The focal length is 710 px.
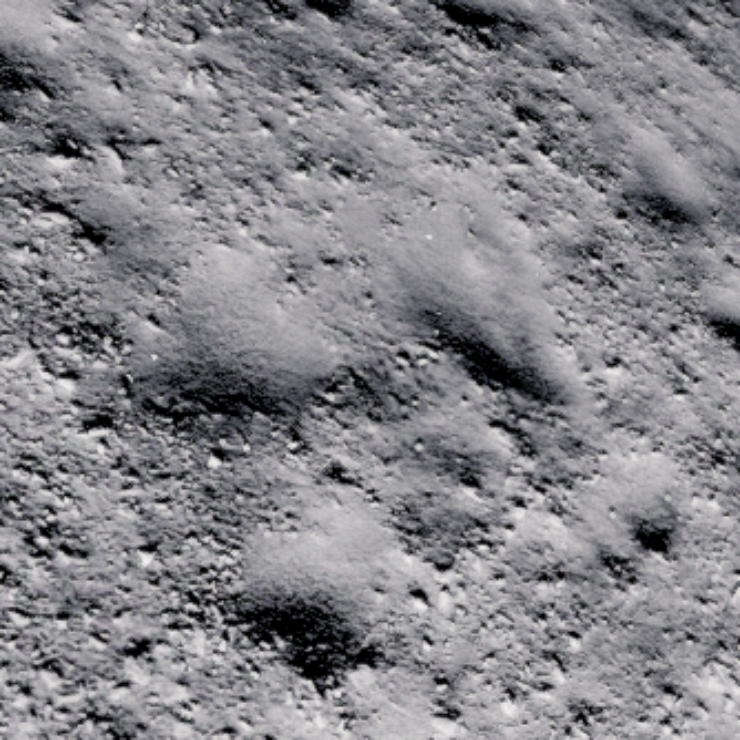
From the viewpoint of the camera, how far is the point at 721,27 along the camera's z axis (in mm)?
7626

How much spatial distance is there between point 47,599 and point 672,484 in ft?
11.9

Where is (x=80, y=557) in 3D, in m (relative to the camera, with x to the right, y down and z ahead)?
(-1.17, 0.75, 2.84)

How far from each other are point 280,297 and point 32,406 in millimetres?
1346

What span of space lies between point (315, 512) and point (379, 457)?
0.48m

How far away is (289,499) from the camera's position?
11.0 ft

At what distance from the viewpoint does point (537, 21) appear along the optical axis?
237 inches

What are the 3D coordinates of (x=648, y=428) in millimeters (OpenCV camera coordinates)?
(1790, 375, 4641)

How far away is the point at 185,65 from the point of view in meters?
4.10

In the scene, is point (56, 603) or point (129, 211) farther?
point (129, 211)

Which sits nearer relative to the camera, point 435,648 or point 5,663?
point 5,663

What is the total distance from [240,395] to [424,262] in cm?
152

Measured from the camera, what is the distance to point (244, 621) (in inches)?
120

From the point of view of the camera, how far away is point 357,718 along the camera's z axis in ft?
10.2

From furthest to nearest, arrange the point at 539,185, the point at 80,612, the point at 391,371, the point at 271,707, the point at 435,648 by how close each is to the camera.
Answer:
the point at 539,185, the point at 391,371, the point at 435,648, the point at 271,707, the point at 80,612

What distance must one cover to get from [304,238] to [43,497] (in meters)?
1.94

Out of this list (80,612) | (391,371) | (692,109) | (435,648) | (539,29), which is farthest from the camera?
(692,109)

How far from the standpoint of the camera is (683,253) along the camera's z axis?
559 cm

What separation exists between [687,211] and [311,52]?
131 inches

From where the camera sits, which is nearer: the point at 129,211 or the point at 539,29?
the point at 129,211

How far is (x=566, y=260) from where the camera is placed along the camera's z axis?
194 inches

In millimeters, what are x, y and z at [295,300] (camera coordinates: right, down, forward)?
(-404, -378, 3792)

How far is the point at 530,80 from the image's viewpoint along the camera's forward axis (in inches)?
221
